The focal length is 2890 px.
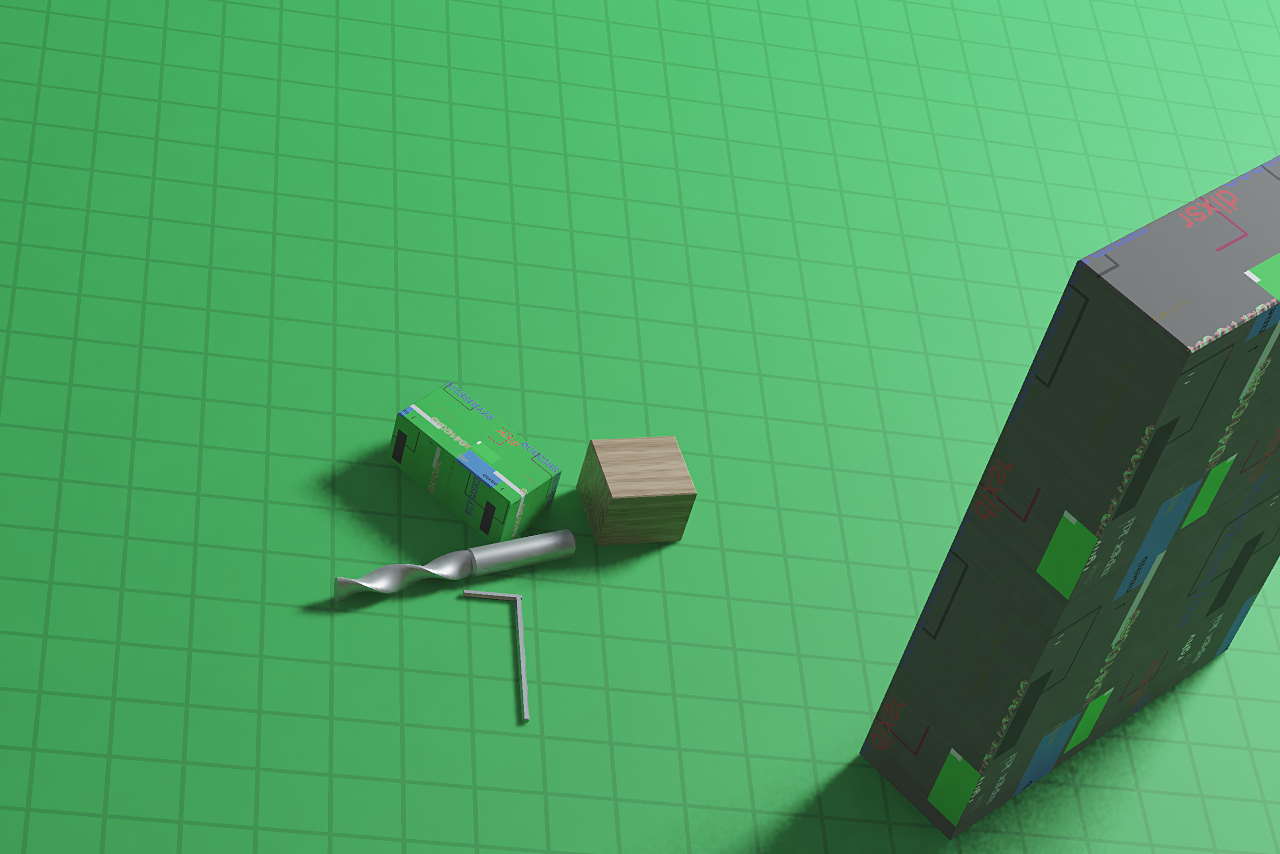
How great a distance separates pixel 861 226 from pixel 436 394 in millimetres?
295

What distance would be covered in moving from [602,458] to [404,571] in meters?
0.105

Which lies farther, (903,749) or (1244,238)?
(903,749)

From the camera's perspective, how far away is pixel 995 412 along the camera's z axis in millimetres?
1384

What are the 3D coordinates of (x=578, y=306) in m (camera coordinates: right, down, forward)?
(-0.029, -0.057, 1.370)

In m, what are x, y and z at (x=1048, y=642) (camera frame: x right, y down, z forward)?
(0.156, 0.082, 1.103)

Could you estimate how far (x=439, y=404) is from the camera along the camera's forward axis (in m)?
1.260

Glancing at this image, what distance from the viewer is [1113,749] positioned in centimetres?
124.6

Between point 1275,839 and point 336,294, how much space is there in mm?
487

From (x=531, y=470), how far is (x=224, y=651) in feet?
0.520

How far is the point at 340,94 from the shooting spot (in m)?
1.442

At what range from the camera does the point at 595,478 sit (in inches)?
49.57

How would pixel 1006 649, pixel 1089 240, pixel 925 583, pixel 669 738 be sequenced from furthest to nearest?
pixel 1089 240 → pixel 925 583 → pixel 669 738 → pixel 1006 649

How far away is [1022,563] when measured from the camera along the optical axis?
1097mm

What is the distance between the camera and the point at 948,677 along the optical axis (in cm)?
115.2

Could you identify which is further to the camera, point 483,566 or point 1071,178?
point 1071,178

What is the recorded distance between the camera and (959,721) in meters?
1.157
